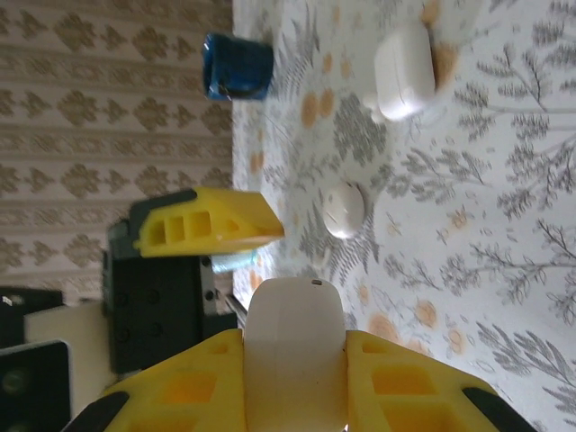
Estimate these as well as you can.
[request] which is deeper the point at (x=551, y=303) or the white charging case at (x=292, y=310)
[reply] point at (x=551, y=303)
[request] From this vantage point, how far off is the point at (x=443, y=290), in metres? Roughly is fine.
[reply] 0.22
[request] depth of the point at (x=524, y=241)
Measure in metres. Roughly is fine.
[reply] 0.17
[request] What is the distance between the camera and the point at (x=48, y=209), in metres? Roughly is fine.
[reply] 0.68
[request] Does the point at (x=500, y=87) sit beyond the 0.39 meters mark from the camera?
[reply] No
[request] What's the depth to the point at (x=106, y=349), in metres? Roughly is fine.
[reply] 0.17
